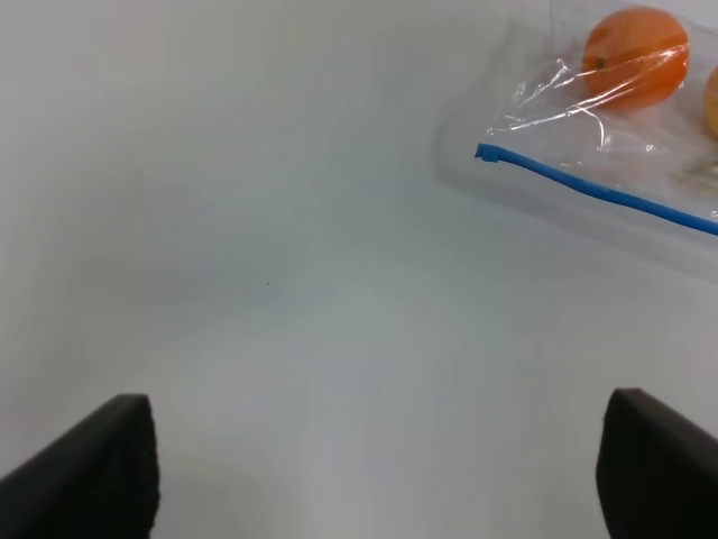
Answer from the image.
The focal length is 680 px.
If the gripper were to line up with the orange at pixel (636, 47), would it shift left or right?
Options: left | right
right
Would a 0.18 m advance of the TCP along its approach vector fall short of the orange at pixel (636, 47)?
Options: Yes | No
Yes
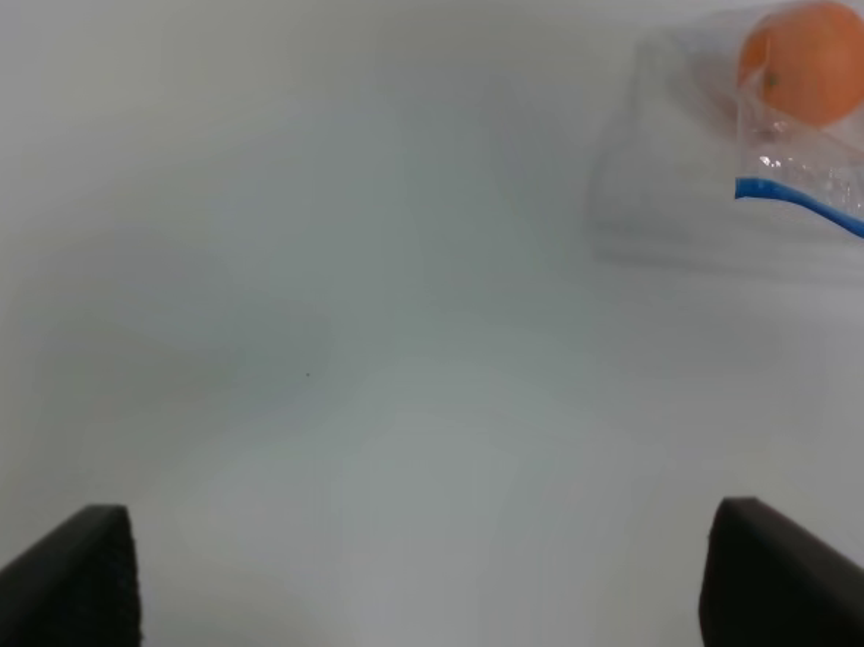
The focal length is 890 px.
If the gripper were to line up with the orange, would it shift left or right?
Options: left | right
right
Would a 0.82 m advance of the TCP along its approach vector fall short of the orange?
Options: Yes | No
No
